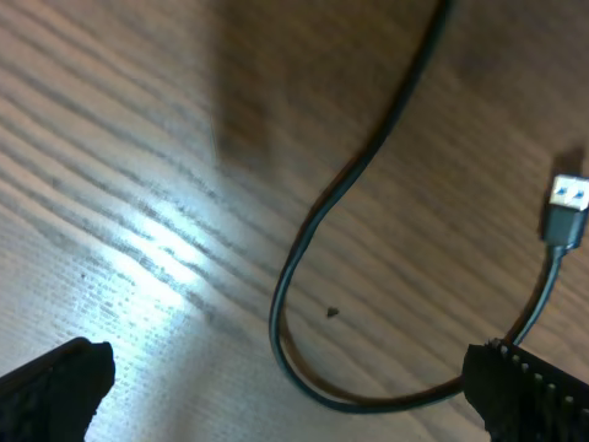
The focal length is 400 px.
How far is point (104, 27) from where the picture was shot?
136 millimetres

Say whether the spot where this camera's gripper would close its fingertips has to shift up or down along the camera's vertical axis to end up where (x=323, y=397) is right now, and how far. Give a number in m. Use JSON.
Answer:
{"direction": "down", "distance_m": 0.052}

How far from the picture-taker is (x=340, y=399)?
19.6cm

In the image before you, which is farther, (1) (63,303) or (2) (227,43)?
(1) (63,303)

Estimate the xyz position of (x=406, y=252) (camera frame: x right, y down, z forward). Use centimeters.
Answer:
(4.8, 1.3, 17.1)

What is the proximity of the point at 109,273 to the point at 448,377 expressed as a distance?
0.165 meters

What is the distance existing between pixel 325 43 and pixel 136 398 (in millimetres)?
178

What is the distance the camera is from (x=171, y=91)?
0.144m

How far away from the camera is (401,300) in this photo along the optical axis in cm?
17.9

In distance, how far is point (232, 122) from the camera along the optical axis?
149mm

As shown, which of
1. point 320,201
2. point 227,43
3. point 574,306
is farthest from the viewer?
point 574,306

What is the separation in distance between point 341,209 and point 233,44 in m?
0.074

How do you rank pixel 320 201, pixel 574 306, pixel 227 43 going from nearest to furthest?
pixel 227 43 < pixel 320 201 < pixel 574 306

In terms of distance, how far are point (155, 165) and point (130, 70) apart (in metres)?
0.035

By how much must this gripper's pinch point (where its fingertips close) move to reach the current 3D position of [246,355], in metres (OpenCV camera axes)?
(-0.021, 0.028, 0.089)

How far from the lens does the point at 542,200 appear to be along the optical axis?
0.166m

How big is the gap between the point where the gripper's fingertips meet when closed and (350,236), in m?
0.081

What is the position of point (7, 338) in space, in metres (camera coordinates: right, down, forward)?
(-0.127, 0.052, 0.174)

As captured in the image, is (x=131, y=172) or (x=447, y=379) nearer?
(x=131, y=172)

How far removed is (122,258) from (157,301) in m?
0.024

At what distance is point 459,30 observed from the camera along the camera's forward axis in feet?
0.467

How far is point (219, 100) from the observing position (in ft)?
0.479

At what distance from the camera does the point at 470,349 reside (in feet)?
0.311

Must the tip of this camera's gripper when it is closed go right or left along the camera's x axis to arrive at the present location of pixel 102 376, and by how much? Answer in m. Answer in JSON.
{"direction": "left", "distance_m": 0.042}

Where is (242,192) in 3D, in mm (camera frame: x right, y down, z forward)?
(-21, -11, 158)

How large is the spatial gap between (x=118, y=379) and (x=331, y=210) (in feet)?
0.418

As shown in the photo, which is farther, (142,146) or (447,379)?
(447,379)
